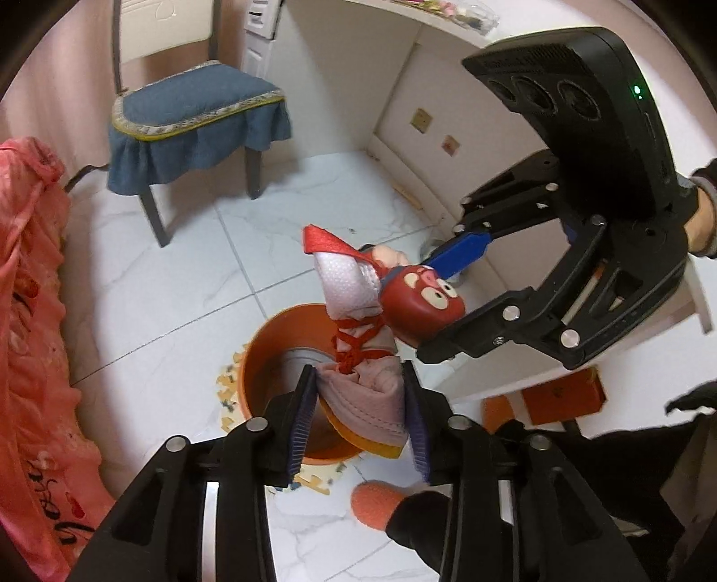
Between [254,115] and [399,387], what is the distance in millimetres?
718

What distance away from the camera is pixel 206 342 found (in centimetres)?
62.2

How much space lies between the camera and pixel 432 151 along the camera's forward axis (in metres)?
0.90

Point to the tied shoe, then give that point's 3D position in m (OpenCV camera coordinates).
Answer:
(363, 340), at (0.003, 0.010, 0.088)

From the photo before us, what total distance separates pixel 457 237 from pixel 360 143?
3.857 ft

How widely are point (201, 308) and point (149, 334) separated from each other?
0.566ft

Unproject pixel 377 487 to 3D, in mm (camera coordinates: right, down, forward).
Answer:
(55, 438, 567)

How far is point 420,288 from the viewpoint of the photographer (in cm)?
10.8

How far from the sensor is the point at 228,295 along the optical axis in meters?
0.69

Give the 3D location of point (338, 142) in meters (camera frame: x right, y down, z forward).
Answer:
(-0.073, -0.703, 1.011)

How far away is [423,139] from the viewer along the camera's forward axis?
90.0 centimetres

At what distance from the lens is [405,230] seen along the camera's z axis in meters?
0.96

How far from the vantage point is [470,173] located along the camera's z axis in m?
0.82

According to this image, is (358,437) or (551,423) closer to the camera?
(358,437)

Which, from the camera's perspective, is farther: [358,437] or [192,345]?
[192,345]

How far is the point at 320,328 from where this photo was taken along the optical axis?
43.6 cm

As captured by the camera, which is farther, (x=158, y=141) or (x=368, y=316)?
(x=158, y=141)

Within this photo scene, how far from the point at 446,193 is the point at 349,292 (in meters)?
1.02
